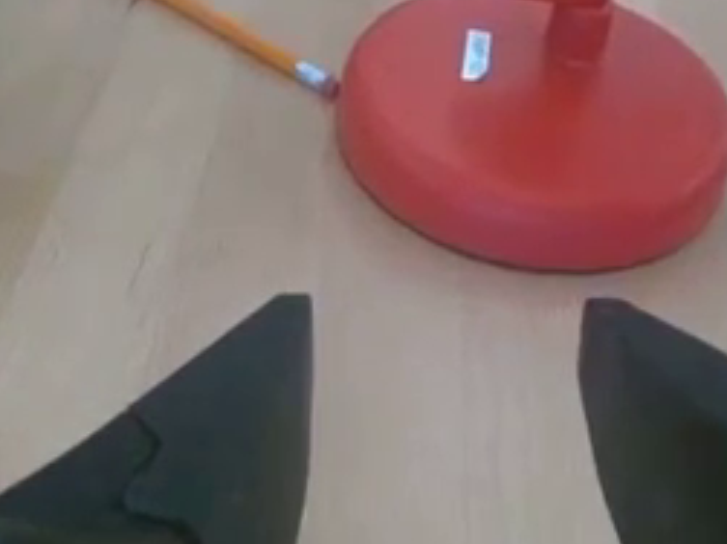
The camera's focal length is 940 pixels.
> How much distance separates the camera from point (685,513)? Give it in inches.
about 3.3 in
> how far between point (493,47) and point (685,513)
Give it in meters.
about 0.296 m
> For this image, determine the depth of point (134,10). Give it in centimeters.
about 40.6 cm
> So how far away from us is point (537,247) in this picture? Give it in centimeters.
about 30.7 cm
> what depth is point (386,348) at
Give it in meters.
about 0.288 m
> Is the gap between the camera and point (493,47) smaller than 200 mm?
no
